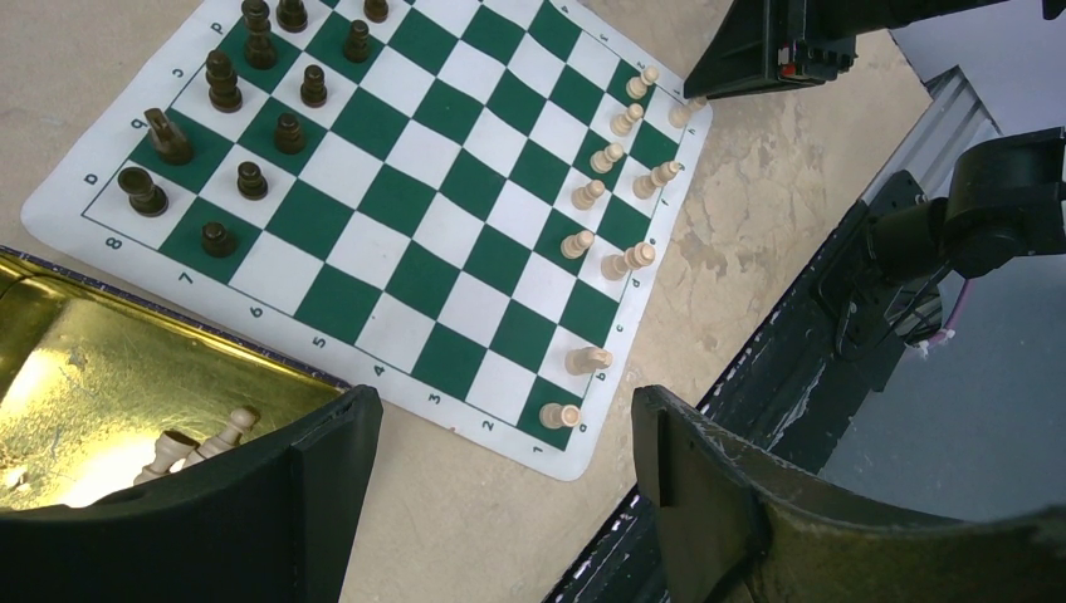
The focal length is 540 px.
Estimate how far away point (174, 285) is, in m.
0.278
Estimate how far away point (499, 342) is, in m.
0.345
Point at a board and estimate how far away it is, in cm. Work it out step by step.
Pixel: (397, 275)
Edge pixels: (157, 52), (652, 281)
Size in pixels = sqrt((652 - 157)**2 + (281 - 52)**2) = 545 px
True size ~ 33.6 cm
Depth = focal length * true size / size in pixels = 540 * 33.6 / 545 = 33.3 cm
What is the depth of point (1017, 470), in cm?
52.8
